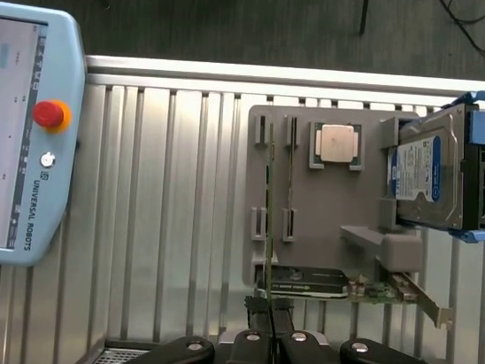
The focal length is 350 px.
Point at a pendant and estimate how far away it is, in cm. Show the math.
Location: (12, 130)
Endpoints: (27, 6), (27, 265)
Size in the image = 265 - 6 = 259 px
True size: about 29.4 cm
Distance = focal length * true size / size in the image = 350 * 29.4 / 259 = 39.7 cm
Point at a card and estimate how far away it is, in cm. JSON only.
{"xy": [397, 290], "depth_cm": 35.7}
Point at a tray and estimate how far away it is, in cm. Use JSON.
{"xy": [321, 219], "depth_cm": 41.7}
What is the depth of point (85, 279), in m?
0.418
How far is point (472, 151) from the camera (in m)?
0.274
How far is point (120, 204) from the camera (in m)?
0.422
